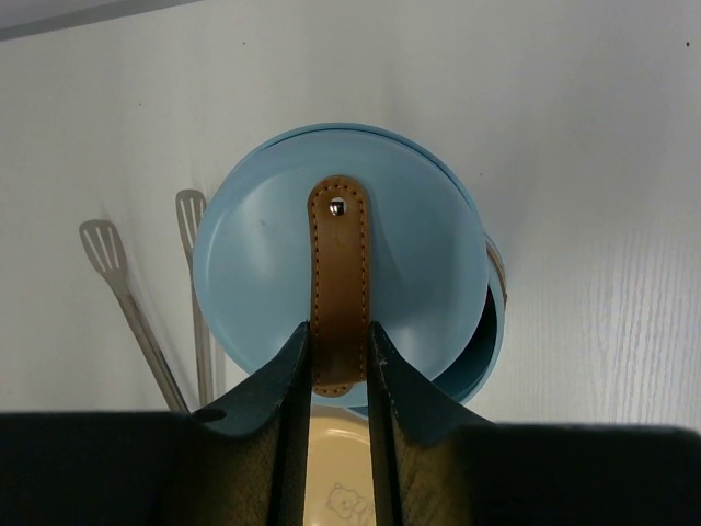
**Question:** Estimate the physical length of the stitched brown strap located at column 342, row 235 from the picture.
**Answer:** around 73mm

**Question:** Determine the physical width of the stitched brown strap located at column 342, row 235.
**Answer:** around 18mm

**Question:** i need the depth for the blue lid located at column 252, row 263
**Answer:** around 145mm

**Question:** From where this photo was taken, how far away is the stitched brown strap located at column 342, row 235?
**Answer:** around 134mm

